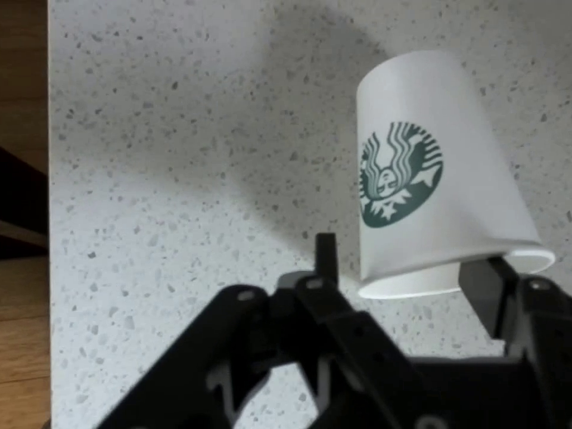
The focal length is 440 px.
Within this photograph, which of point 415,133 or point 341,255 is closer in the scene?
point 415,133

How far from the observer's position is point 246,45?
0.23 meters

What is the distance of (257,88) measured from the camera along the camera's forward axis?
229 millimetres

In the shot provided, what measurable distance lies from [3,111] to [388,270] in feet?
4.21

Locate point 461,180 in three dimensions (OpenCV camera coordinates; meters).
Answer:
(0.061, -0.012, 0.148)

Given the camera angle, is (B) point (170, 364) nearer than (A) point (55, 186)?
Yes

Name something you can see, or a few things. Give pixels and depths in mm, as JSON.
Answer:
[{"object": "white paper coffee cup", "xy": [466, 160], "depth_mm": 153}]

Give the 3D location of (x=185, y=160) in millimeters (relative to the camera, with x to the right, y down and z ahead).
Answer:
(-49, -27, 219)

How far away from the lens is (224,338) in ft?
0.33

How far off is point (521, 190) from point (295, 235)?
0.12 m

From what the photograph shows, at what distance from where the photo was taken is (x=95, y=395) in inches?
7.73

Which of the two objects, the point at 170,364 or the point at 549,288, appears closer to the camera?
the point at 170,364

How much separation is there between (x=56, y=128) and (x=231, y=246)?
0.331ft

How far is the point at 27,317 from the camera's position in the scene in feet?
3.56

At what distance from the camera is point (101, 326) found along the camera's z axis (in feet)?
0.66

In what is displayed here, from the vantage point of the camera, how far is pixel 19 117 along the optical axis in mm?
1158

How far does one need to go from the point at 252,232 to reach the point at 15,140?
115.6 centimetres

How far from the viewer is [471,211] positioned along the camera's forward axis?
14.2 cm
